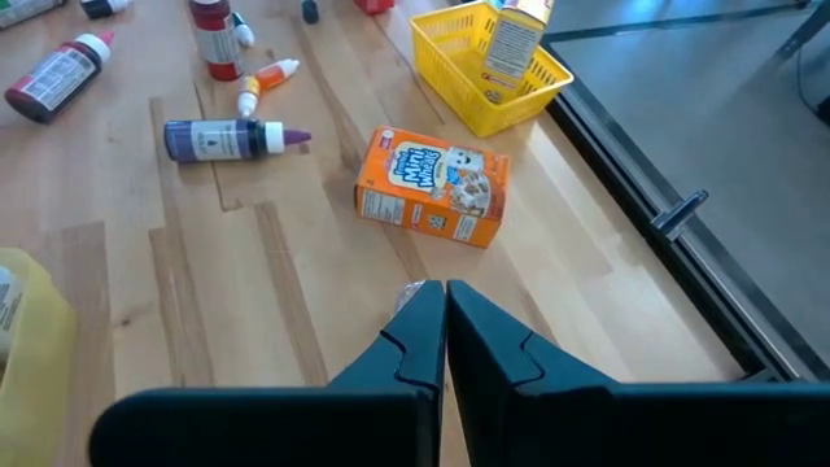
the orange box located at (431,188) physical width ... 82 mm
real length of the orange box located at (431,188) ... 121 mm
